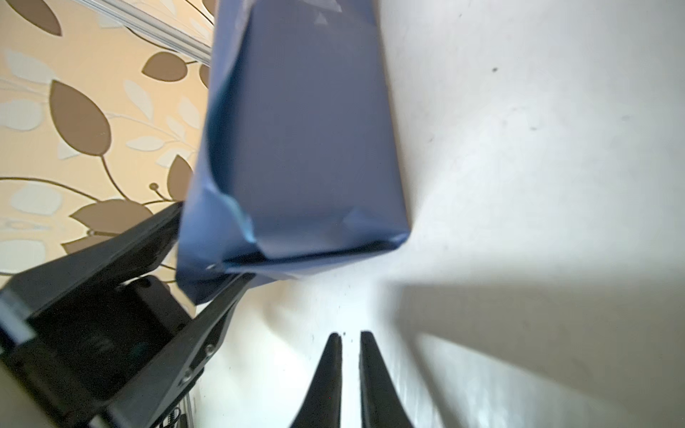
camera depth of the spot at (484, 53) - 9 centimetres.
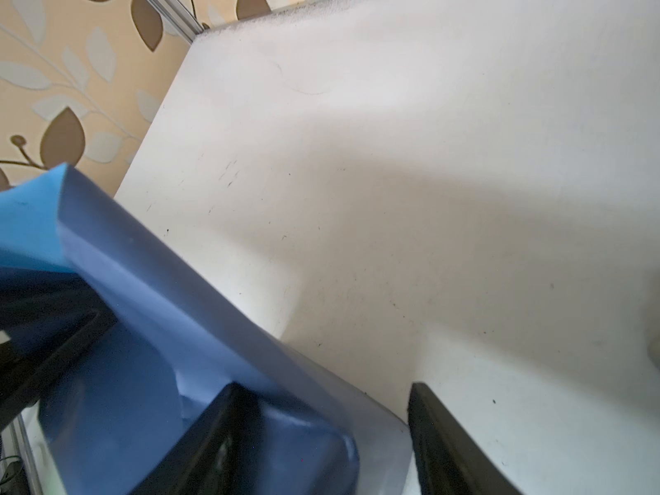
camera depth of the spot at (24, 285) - 11 centimetres.
